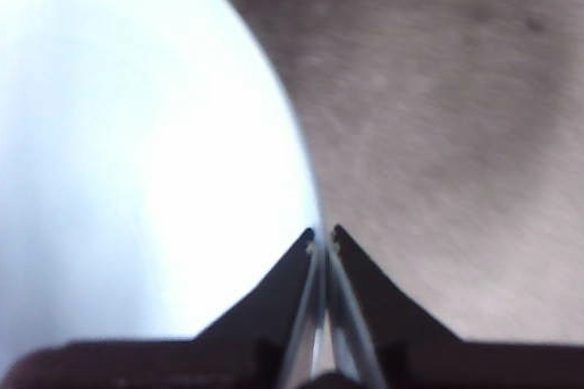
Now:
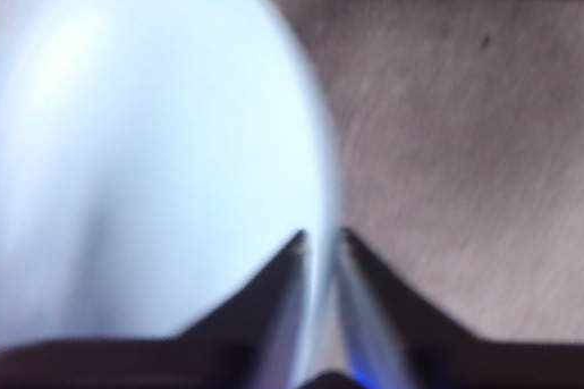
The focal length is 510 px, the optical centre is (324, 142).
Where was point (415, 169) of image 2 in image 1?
[447, 180]
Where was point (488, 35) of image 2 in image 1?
[542, 11]
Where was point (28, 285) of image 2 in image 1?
out of view
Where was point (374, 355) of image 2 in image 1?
on the gripper
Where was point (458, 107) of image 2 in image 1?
[503, 103]
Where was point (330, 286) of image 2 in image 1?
moved
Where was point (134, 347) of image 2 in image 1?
on the gripper
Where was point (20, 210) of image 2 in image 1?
out of view
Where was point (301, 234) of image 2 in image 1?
on the gripper
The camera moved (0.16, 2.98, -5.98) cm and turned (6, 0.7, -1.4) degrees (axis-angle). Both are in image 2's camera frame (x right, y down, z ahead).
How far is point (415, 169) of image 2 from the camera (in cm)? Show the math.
Same point in image 1: (447, 180)
Lens distortion: small
With the camera's turn undone = (447, 180) rotated by (-6, -0.7, 1.4) degrees = (440, 237)
Parallax in y = 237 − 169 = 68 px
Pixels from centre = 237 − 142 = 95 px
Depth = (focal length × move down − pixels from centre × move ahead) ÷ parallax = (510 × 2.98 − 95 × (-5.98)) ÷ 68 = (1519.8 − (-568.1)) ÷ 68 = 2087.9 ÷ 68 = 30.7 cm
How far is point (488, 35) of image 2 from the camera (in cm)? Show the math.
Same point in image 1: (542, 11)
Lens distortion: small
With the camera's turn undone = (542, 11) rotated by (-6, -0.7, 1.4) degrees = (533, 72)
Parallax in x = 533 − 488 = 45 px
Pixels from centre = 533 − 324 = 209 px
Depth = (focal length × move right − pixels from centre × move ahead) ÷ parallax = (510 × 0.16 − 209 × (-5.98)) ÷ 45 = (81.6 − (-1249.82)) ÷ 45 = 1331.42 ÷ 45 = 29.6 cm
